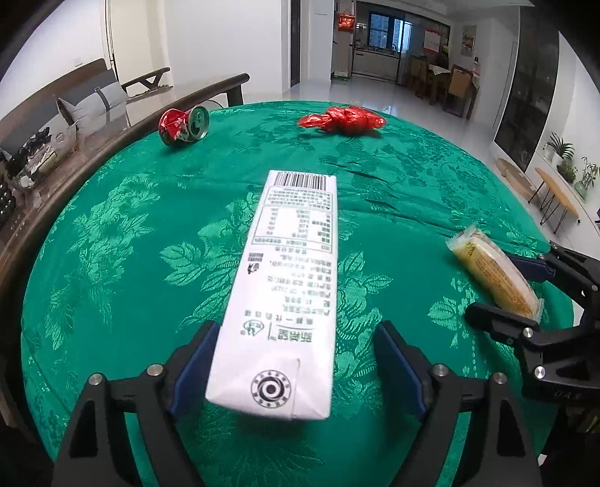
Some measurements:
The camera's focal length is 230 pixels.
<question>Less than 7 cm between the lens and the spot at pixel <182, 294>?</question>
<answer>no</answer>
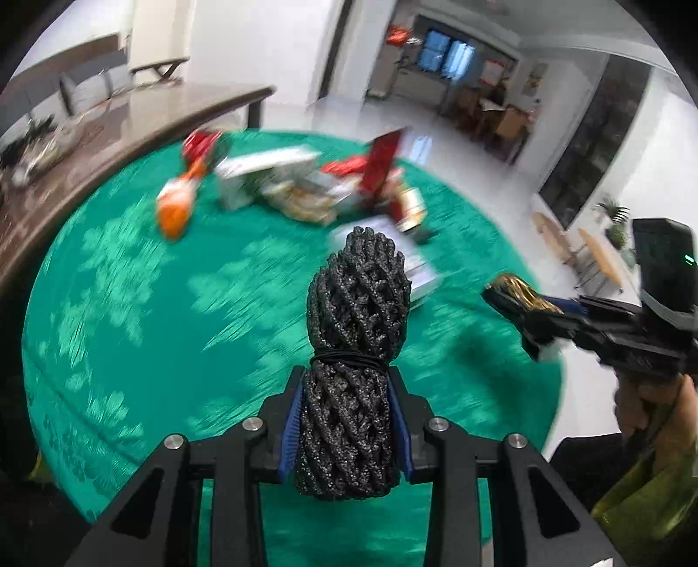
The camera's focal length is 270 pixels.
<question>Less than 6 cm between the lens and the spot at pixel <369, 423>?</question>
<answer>no</answer>
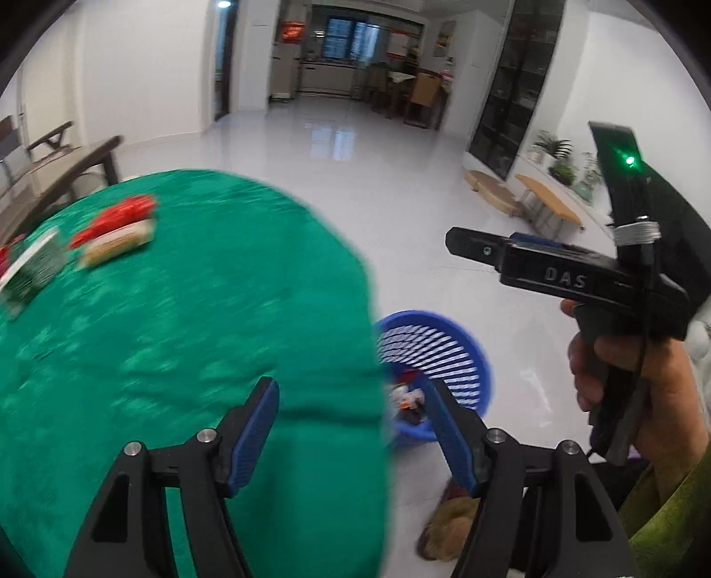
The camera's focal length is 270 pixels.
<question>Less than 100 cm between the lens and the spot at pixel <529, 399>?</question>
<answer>yes</answer>
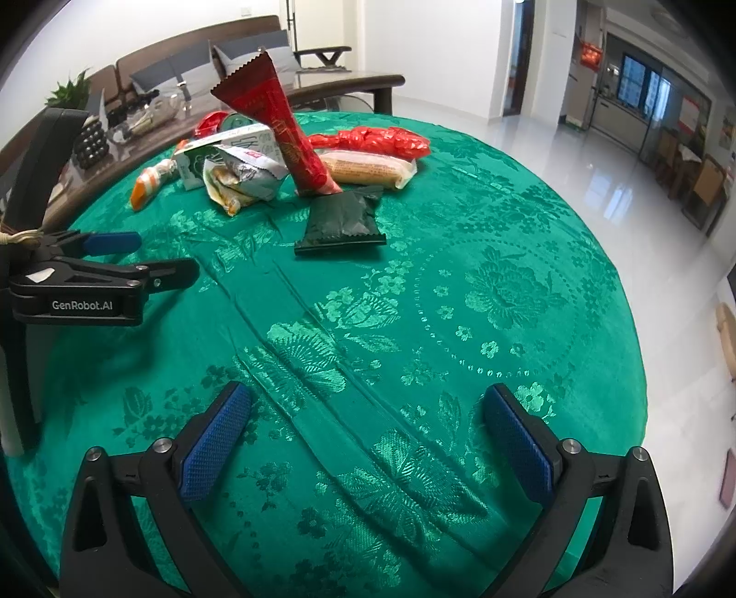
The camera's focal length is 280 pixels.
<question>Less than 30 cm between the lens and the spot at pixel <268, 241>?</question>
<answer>yes</answer>
